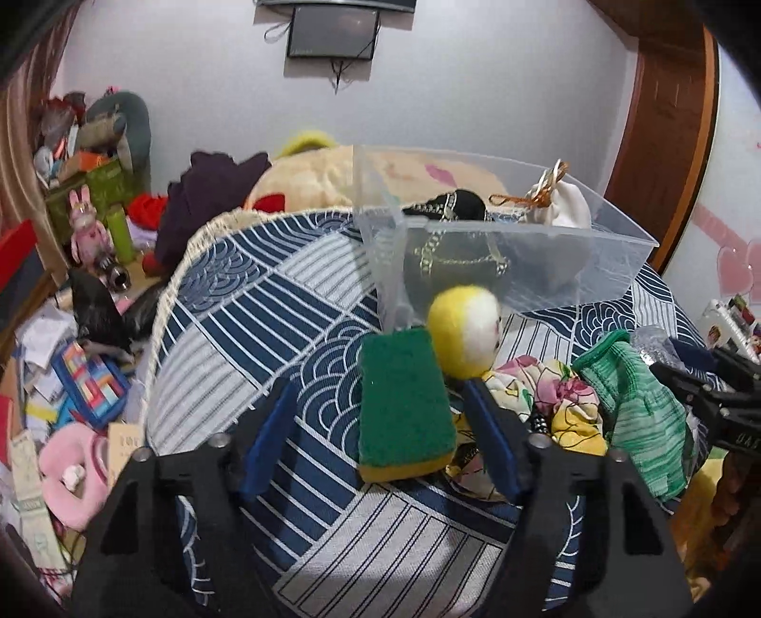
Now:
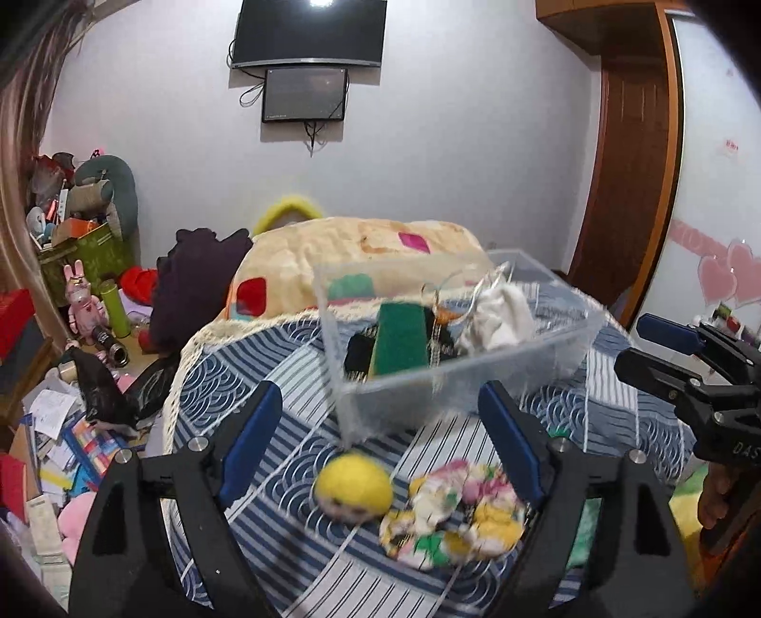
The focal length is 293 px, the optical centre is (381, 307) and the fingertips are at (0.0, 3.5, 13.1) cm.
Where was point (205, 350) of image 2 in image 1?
[216, 238]
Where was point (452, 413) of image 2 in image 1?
[507, 311]
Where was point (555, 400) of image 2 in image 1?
[608, 318]
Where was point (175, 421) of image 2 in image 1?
[171, 312]
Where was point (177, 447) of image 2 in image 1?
[169, 337]
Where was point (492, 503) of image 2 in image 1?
[573, 409]
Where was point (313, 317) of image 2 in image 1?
[343, 211]
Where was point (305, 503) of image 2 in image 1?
[329, 404]
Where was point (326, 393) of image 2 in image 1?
[362, 275]
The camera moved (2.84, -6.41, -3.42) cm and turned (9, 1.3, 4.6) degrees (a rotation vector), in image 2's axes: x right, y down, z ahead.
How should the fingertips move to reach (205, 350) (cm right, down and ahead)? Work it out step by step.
In image 1: (216, 238)
Lens distortion: too large to triangulate
Depth: about 29.3 cm
Right of the camera: about -20.3 cm
Down from the camera: about 4.9 cm
Offset = (right, down, depth) - fingertips = (-20.3, 4.9, 29.3) - (0.0, 3.5, 13.1) = (-20.3, 1.4, 16.2) cm
Would closing now pinch that exact spot? no
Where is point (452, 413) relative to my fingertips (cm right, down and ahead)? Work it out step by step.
In image 1: (507, 311)
Lens distortion: too large to triangulate
Depth: about 22.3 cm
Right of the camera: about 5.8 cm
Down from the camera: about 8.7 cm
Offset = (right, down, depth) - fingertips = (5.8, 8.7, 22.3) - (0.0, 3.5, 13.1) = (5.8, 5.2, 9.2) cm
Would closing now pinch that exact spot? no
